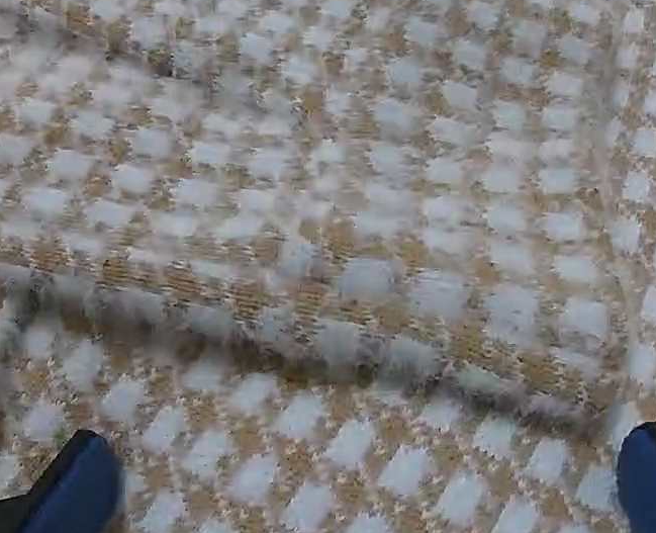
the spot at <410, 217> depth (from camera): 120 millimeters
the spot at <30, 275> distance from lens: 109 millimeters
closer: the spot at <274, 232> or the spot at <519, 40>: the spot at <274, 232>
